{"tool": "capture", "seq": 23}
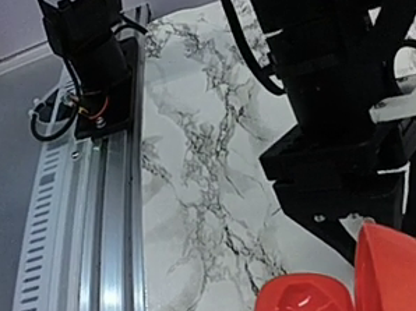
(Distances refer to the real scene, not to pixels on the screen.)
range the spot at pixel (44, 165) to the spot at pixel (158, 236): 0.196 m
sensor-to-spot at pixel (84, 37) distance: 0.499 m
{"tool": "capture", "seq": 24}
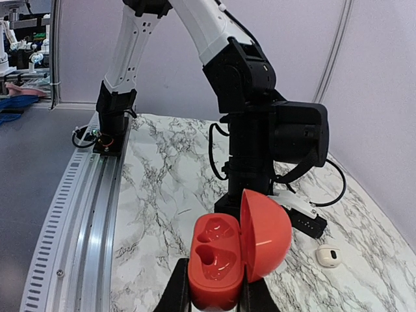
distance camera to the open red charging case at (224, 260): 0.079 m
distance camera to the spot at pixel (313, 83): 0.838 m
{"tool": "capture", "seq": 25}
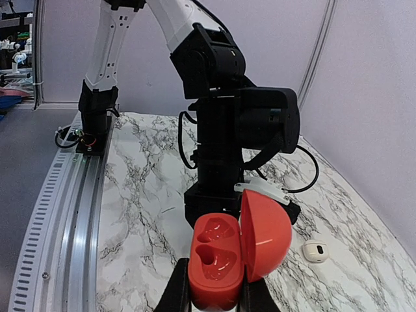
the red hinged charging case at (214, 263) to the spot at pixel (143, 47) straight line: 0.716 m
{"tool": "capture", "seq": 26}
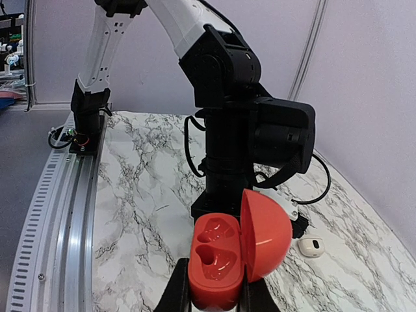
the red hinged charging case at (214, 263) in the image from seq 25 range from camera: 0.079 m
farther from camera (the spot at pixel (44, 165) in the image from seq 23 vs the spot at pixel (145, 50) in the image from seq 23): the spot at pixel (145, 50) in the image from seq 23
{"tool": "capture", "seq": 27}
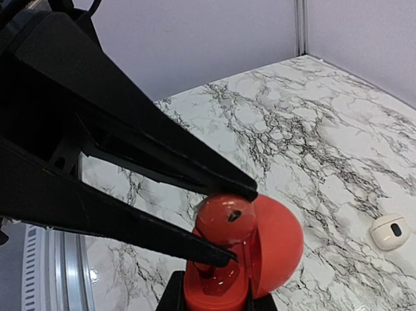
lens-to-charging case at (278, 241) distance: 0.069 m
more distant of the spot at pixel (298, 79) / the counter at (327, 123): the spot at pixel (298, 79)
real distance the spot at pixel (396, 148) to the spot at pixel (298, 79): 0.321 m
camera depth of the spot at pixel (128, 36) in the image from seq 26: 0.612 m
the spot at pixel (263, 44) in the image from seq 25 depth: 0.740 m
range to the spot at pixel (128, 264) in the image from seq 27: 0.305 m
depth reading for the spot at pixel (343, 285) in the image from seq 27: 0.239 m
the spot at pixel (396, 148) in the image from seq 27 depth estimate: 0.379 m
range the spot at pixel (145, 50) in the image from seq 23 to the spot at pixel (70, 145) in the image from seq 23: 0.181 m
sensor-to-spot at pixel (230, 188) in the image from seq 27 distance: 0.070 m
